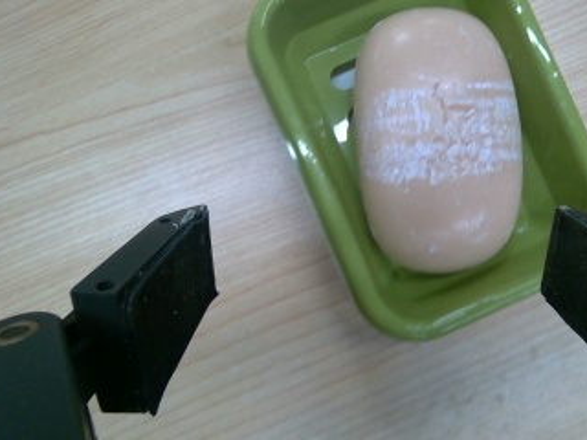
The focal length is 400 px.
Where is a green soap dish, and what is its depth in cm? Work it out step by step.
Pixel: (307, 32)
Edges: (307, 188), (560, 75)
Span in the image = sqrt((560 - 307)^2 + (188 - 75)^2) = 277 px
Physical span: about 9.2 cm
Distance = focal length * physical span / span in the image = 400 * 9.2 / 277 = 13.3 cm
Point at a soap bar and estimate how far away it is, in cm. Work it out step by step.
Pixel: (435, 109)
Edges: (359, 148), (520, 131)
Span in the image = sqrt((520 - 359)^2 + (148 - 131)^2) = 162 px
Physical span: about 5.3 cm
Distance = focal length * physical span / span in the image = 400 * 5.3 / 162 = 13.1 cm
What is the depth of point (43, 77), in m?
0.162
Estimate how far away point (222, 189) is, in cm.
16.2
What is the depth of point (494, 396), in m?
0.161
